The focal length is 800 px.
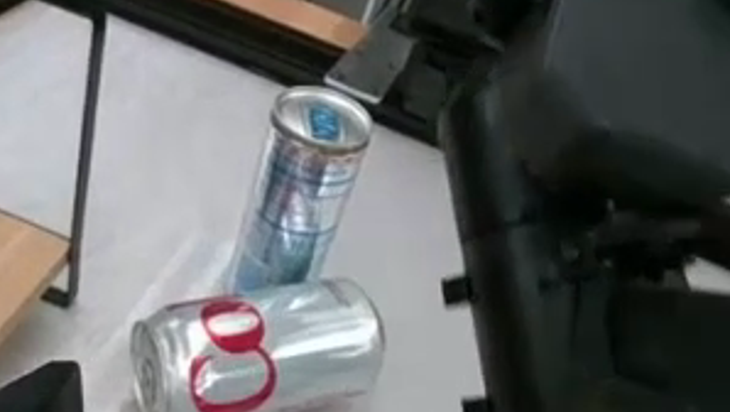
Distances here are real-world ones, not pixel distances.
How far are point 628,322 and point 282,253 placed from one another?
9.01 inches

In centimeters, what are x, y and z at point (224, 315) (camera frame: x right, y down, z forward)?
(-6.9, 5.3, 37.5)

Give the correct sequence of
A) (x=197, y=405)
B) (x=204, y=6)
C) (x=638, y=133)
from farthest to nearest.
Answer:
(x=204, y=6)
(x=197, y=405)
(x=638, y=133)

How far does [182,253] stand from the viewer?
49.8 cm

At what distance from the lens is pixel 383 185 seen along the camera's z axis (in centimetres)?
62.3

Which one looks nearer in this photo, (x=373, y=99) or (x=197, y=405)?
(x=197, y=405)

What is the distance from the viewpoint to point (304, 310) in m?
0.398

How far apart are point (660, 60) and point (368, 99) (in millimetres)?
500

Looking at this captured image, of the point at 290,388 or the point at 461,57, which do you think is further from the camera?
the point at 461,57

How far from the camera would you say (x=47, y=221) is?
1.579ft

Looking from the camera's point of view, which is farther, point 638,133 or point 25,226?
point 25,226

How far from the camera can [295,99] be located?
0.416m

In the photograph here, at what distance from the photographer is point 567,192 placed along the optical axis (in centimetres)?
25.2

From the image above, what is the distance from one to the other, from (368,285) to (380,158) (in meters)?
0.151

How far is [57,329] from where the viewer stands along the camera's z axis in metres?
0.419

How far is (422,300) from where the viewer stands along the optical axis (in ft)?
1.754

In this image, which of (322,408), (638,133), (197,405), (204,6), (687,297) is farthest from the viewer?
(204,6)

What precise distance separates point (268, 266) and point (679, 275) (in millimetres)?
239

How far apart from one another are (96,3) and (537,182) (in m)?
0.546

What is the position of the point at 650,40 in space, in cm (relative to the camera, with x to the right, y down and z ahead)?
(6.2, -3.6, 19.0)

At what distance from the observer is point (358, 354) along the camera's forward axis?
40.1 centimetres

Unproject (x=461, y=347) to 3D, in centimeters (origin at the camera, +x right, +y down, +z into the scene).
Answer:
(5.8, 8.9, 51.0)

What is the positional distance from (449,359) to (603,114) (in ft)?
1.097
